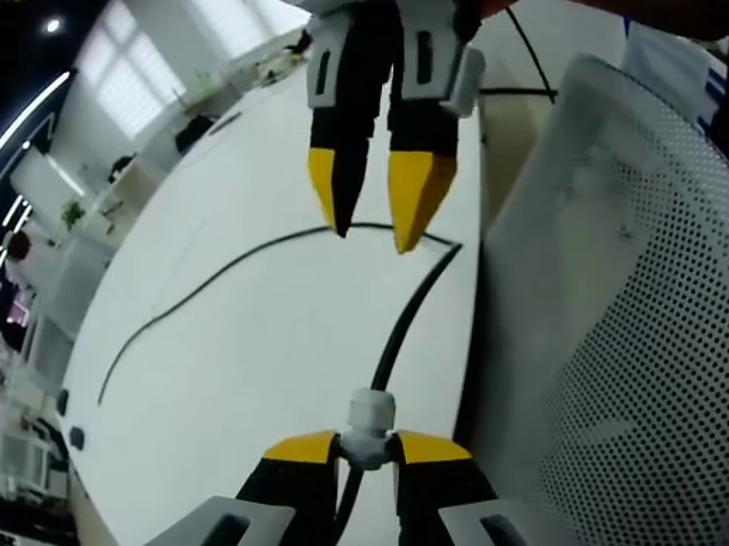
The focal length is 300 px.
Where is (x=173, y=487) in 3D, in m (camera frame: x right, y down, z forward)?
(-0.266, 0.288, 0.265)

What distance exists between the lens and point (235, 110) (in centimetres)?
114.6

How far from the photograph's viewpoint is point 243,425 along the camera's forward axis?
0.291 m

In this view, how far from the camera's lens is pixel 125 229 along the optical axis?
3.000 meters

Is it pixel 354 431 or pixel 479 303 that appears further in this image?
pixel 479 303

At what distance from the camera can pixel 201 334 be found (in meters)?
0.396

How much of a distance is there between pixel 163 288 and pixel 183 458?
1.176ft

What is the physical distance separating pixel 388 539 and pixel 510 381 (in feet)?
0.586

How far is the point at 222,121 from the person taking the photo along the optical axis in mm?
1114

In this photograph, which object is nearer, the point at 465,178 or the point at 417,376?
the point at 417,376

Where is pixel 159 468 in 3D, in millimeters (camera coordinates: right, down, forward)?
(-306, 278, 289)

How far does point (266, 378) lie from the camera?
31.7 centimetres

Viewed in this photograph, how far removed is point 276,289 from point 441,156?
12.77 inches

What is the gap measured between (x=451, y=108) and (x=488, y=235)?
23.9 cm

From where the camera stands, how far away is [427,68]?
0.094 m

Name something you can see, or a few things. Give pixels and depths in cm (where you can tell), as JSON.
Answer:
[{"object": "white table", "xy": [263, 354], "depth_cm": 33.7}, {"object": "white mesh chair", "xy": [627, 312]}, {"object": "black cable", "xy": [402, 317]}, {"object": "white cable gland", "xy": [370, 427]}]

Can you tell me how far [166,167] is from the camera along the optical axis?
1.262 m
